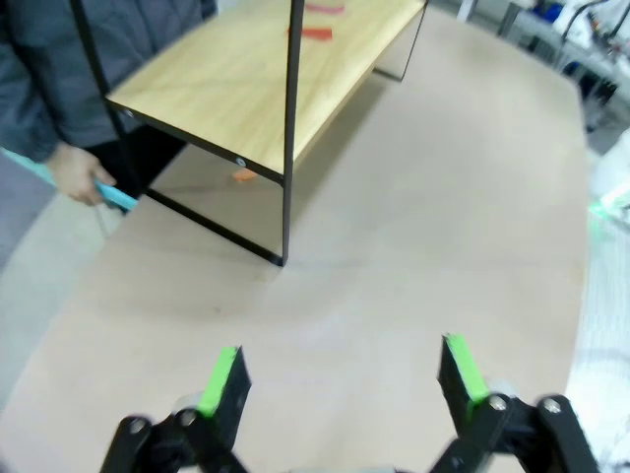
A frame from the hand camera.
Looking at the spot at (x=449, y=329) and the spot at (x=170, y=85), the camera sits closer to the spot at (x=170, y=85).
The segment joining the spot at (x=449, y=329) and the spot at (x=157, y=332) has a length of 31.8 cm.
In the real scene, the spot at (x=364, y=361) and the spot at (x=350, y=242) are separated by 13.7 cm, point to point.
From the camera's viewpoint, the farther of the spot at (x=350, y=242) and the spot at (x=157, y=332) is the spot at (x=350, y=242).
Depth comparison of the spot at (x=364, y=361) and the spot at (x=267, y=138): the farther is the spot at (x=364, y=361).
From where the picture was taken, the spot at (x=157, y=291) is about 36.4 cm away.
